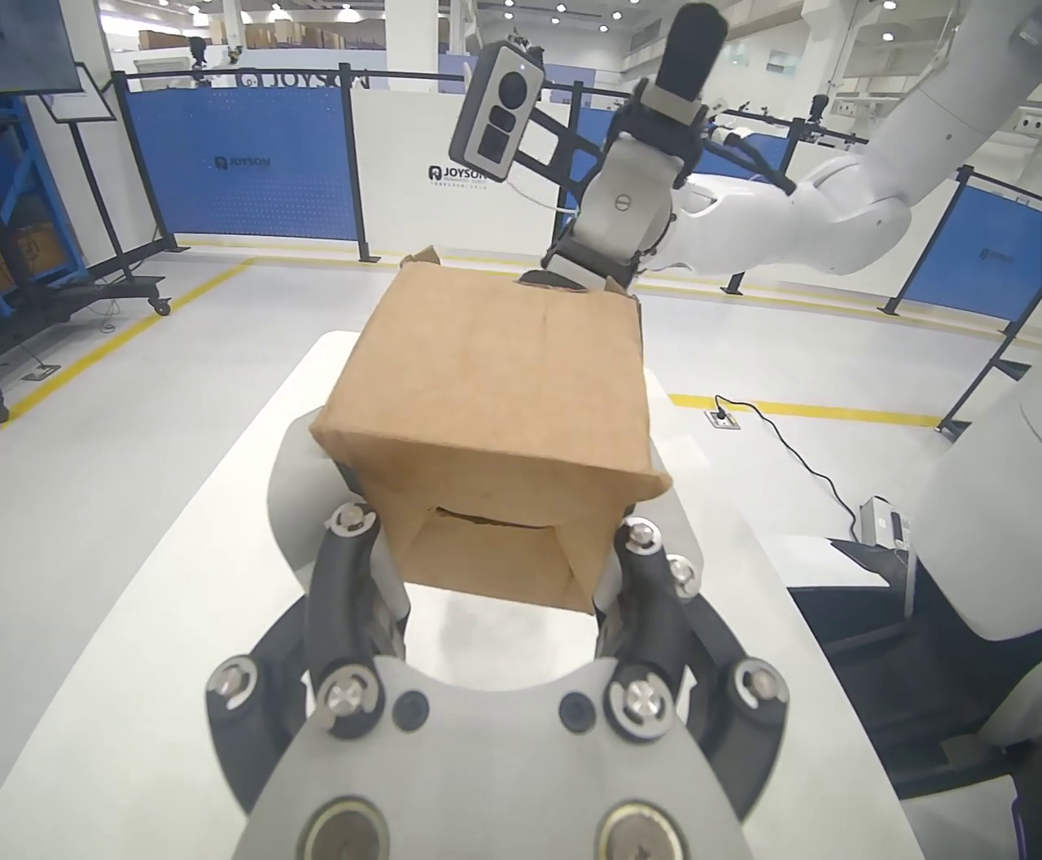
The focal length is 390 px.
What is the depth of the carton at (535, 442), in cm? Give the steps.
Real size ≈ 7.6 cm
Endpoints: (325, 406), (652, 462)
Size in pixels = √((652 − 325)² + (462 − 406)²) = 332 px
Distance = focal length × real size / size in pixels = 390 × 7.6 / 332 = 8.9 cm
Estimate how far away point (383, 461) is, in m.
0.090
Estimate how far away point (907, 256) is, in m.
2.911
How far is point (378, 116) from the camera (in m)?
2.404
